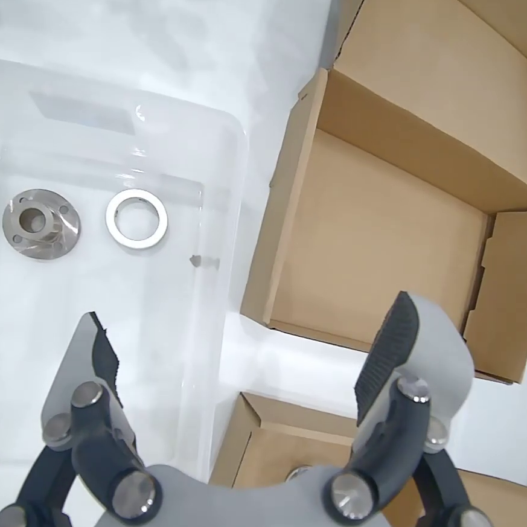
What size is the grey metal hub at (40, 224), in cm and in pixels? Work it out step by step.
True size ≈ 5.6 cm
Edges: (32, 258), (49, 190)
Size in pixels = √((49 − 32)² + (258 − 190)²) = 70 px
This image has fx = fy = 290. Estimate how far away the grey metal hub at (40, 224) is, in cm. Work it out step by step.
Distance from the camera = focal length × true size ÷ size in pixels = 290 × 5.6 ÷ 70 = 23.2 cm
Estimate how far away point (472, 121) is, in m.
0.281
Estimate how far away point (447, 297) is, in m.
0.349
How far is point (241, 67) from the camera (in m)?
0.267
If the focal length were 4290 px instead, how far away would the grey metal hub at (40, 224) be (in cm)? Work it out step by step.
Distance from the camera = focal length × true size ÷ size in pixels = 4290 × 5.6 ÷ 70 = 343.2 cm
